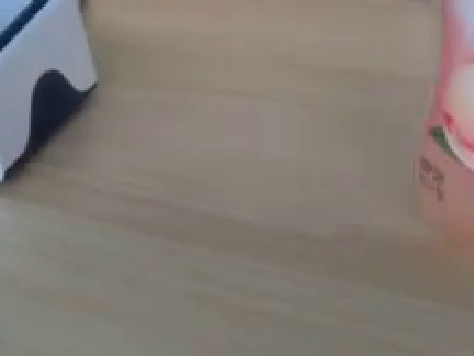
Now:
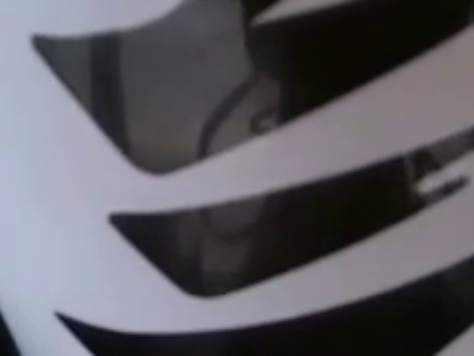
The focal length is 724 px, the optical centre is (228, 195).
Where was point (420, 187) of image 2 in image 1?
out of view
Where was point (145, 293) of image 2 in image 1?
out of view
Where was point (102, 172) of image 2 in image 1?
out of view
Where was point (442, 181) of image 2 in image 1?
out of view
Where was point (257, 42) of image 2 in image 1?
out of view
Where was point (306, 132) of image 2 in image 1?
out of view
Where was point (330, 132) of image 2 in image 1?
out of view
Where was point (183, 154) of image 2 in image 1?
out of view
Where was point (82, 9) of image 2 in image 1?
out of view
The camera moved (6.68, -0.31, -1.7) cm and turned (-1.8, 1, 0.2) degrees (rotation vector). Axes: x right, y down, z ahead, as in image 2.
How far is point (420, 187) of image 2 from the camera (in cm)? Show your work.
Match in image 1: out of view, so can't triangulate
Depth by eye: about 5.3 cm
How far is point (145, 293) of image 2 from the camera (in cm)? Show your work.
Match in image 1: out of view, so can't triangulate
Depth by eye: about 6.0 cm
